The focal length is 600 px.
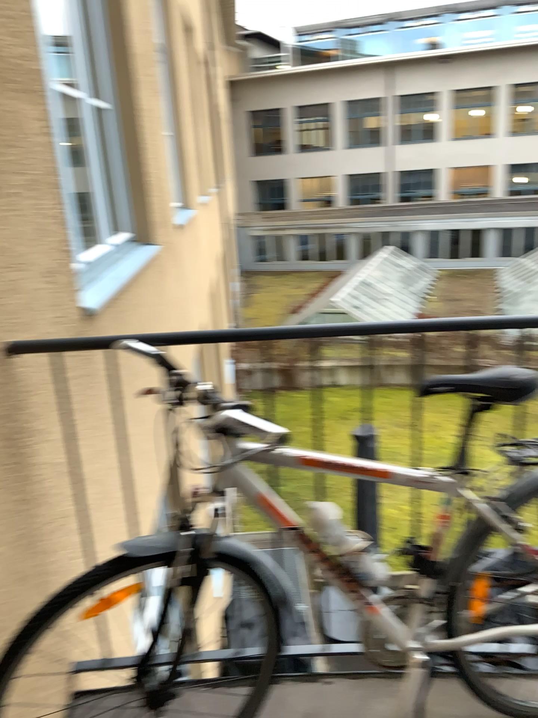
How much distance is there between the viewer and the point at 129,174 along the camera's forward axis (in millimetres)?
3725

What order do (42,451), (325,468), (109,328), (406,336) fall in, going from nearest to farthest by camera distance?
(325,468) < (406,336) < (42,451) < (109,328)

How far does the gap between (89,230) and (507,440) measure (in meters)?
3.13

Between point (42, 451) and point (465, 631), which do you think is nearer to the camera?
point (465, 631)

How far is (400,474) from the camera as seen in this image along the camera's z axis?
53.5 inches

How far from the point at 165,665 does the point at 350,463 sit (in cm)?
70

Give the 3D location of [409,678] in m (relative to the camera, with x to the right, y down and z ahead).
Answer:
(0.38, 0.89, 1.62)

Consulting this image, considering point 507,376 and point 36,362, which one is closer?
point 507,376

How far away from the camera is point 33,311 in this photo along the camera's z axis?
1730 mm

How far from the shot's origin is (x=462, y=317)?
1498 millimetres

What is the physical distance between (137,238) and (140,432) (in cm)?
137

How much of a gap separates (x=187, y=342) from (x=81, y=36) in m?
2.93

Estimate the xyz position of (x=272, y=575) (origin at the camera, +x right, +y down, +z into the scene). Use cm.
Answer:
(1, 53, 142)

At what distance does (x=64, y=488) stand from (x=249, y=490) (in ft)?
2.52

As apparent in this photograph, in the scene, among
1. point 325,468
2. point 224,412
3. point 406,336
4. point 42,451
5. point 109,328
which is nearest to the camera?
point 224,412

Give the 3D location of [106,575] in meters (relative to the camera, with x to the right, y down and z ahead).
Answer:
(-0.33, 0.45, 1.21)

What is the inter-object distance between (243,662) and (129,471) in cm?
131

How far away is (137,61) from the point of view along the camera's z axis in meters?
3.56

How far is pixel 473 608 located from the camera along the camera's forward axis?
1.52 metres

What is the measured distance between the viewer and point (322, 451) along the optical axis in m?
1.27

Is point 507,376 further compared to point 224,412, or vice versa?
point 507,376

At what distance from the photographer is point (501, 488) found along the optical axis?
1.40 meters

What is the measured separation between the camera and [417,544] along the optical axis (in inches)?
54.9
